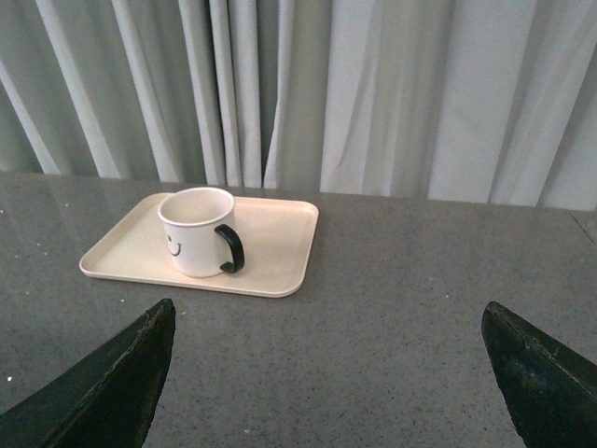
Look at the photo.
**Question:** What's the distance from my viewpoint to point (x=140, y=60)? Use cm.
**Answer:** Roughly 60.2cm from the viewpoint.

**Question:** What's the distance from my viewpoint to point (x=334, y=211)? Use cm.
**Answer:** Roughly 62.6cm from the viewpoint.

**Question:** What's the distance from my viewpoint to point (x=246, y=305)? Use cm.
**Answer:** Roughly 44.1cm from the viewpoint.

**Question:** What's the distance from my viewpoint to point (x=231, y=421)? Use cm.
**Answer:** Roughly 32.2cm from the viewpoint.

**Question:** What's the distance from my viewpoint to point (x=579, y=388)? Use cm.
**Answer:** Roughly 6.9cm from the viewpoint.

